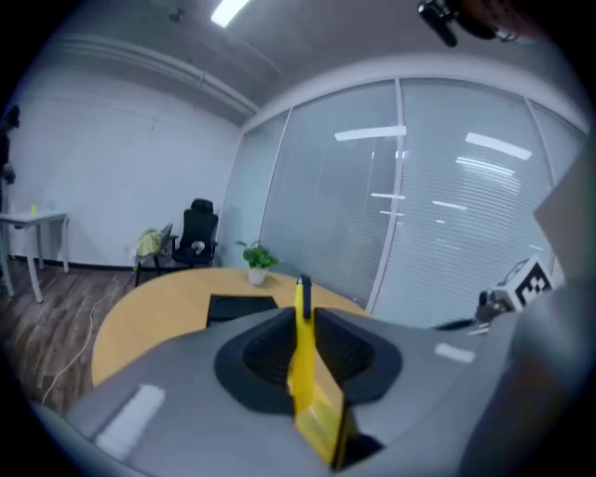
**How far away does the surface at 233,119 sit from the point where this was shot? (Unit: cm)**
189.9

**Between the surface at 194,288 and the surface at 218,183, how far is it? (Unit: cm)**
210.5

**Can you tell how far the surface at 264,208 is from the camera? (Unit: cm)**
135.1

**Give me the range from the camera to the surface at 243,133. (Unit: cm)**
192.4

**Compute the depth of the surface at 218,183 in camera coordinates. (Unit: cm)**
203.5

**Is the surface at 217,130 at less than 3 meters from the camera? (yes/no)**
yes

